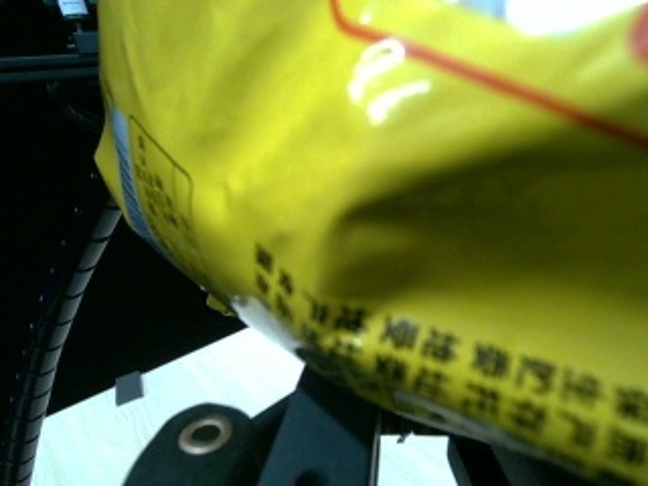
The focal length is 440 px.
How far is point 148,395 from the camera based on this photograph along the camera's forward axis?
1.230 feet

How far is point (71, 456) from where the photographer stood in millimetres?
320

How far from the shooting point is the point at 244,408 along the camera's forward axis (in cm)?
33.5

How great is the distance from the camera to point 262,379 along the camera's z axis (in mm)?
367

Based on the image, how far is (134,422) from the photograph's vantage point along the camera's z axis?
345 mm

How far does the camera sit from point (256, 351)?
41.3 centimetres

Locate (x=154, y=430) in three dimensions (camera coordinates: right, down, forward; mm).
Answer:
(-125, 139, 332)

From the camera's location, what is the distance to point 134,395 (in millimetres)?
379

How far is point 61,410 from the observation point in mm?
381

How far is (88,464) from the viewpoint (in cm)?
30.9
